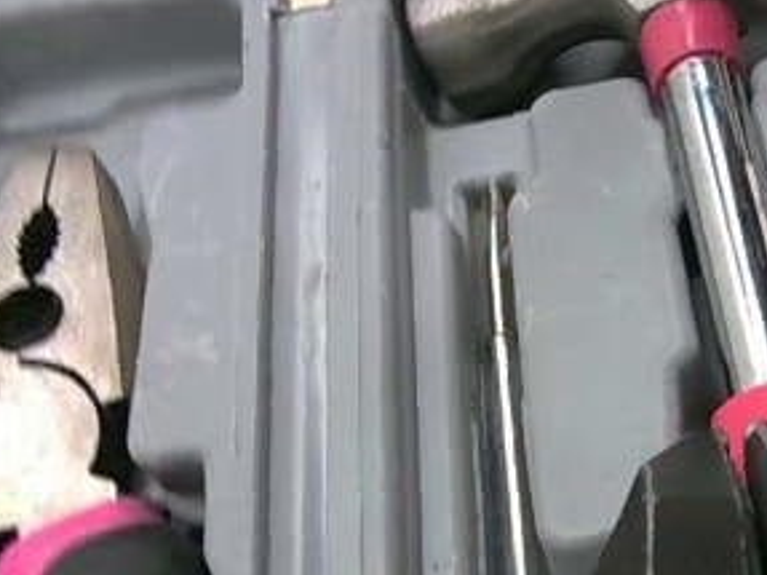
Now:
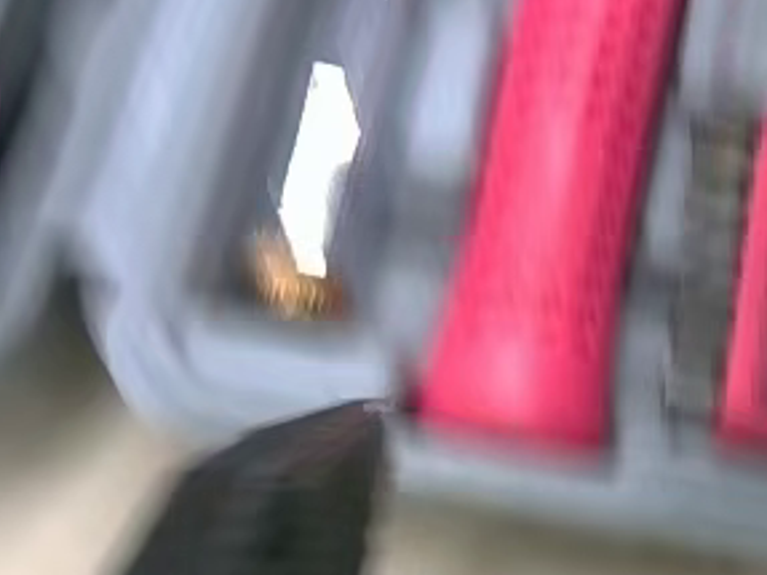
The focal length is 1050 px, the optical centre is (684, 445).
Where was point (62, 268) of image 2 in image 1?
out of view
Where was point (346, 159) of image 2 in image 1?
out of view
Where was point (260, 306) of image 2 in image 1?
out of view
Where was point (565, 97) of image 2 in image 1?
out of view
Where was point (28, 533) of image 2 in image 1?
out of view
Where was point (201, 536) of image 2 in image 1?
on the gripper
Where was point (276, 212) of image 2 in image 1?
out of view
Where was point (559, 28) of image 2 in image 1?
out of view
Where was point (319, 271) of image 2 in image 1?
out of view
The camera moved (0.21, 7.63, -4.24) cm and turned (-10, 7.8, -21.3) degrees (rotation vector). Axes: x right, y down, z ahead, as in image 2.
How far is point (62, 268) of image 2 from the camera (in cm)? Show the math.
Match in image 1: out of view, so can't triangulate
Depth by eye: about 12.8 cm
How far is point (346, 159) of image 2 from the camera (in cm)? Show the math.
Match in image 1: out of view, so can't triangulate
Depth by eye: about 13.2 cm
